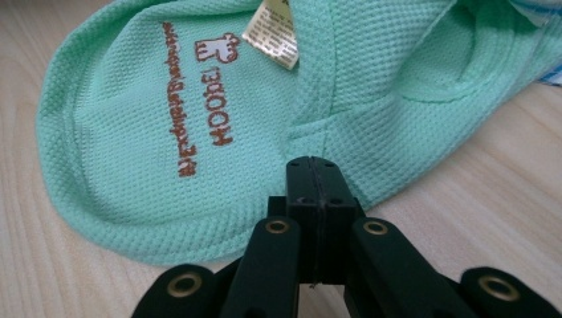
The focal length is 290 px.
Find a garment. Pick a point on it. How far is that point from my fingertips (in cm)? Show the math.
Where the fingertips would meet: at (303, 175), depth ≈ 11.2 cm
Garment: at (165, 100), depth ≈ 12.1 cm
Ahead = object depth - fingertip depth = 12.1 - 11.2 = 0.9 cm
Right of the fingertips ≈ -5.7 cm
Down from the fingertips ≈ -3.1 cm
Total distance = √(ahead² + right² + down²) = √(0.9² + (-5.7)² + (-3.1)²) = 6.6 cm
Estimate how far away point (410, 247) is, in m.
0.061
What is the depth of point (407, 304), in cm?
4.7
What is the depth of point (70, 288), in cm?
10.9
